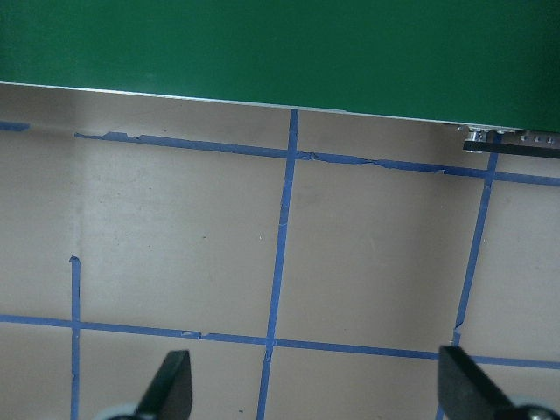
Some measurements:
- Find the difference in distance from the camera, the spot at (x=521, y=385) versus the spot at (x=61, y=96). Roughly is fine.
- about 8 cm
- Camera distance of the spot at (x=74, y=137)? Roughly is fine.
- about 47 cm
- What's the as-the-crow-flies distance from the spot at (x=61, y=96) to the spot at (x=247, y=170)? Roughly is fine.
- about 23 cm
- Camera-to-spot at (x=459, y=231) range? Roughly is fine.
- about 50 cm
